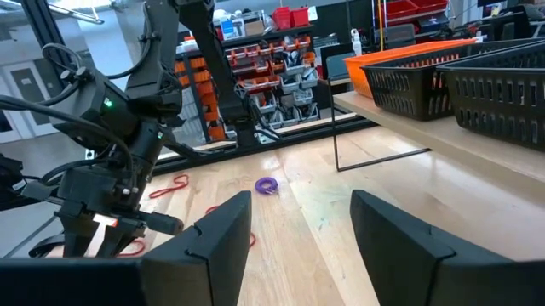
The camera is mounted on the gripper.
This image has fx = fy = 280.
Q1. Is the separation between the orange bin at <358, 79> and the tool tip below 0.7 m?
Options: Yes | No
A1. Yes

